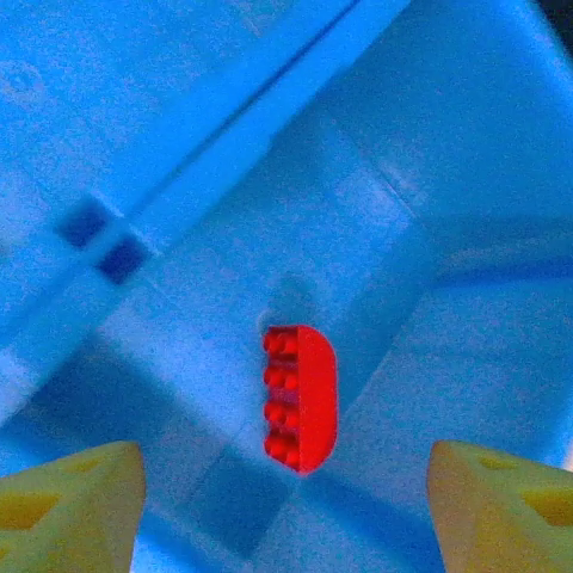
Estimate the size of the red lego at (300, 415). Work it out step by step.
Actual size ≈ 6.3 cm
Edges: (300, 326), (300, 473)
Size in the image = 473 - 326 = 147 px
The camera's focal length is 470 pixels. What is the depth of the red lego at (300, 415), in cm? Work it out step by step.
Distance from the camera = focal length · actual size / size in the image = 470 · 6.3 / 147 = 20.1 cm
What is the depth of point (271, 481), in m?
0.225
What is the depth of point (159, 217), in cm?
10.3
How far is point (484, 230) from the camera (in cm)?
24.9
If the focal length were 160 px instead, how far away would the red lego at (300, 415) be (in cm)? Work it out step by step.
Distance from the camera = focal length · actual size / size in the image = 160 · 6.3 / 147 = 6.9 cm
